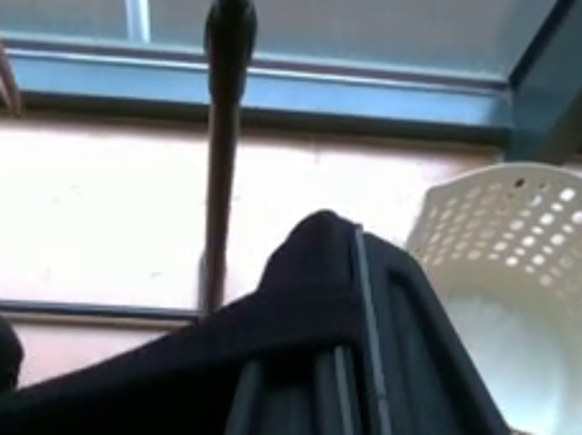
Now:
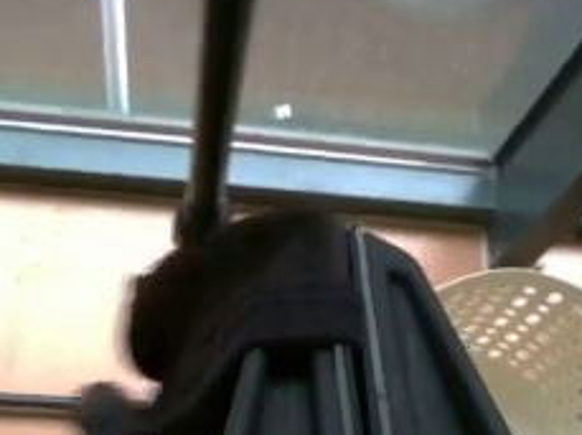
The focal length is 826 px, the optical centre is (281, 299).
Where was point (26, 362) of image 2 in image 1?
[64, 276]
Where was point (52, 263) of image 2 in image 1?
[86, 185]
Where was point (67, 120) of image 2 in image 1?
[95, 50]
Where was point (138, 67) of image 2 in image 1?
out of view
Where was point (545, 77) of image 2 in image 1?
out of view
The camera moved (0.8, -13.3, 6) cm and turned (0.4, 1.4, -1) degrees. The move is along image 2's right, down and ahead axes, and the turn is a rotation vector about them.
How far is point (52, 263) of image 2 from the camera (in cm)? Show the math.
Same point in image 1: (86, 185)
Lens distortion: small
Corrected for the turn = (86, 185) rotated by (-0.4, -1.4, 1) degrees = (67, 187)
Shift in y = 187 - 263 = -76 px
Pixels from centre = 187 - 299 = -112 px
Depth = (focal length × move down - pixels from centre × move ahead) / shift = (826 × (-13.3) - (-112) × 6) / (-76) = (-10985.8 - (-672)) / (-76) = -10313.8 / (-76) = 135.7 cm
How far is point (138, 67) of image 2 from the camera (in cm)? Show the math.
Same point in image 1: out of view, so can't triangulate
Depth ≈ 121.5 cm
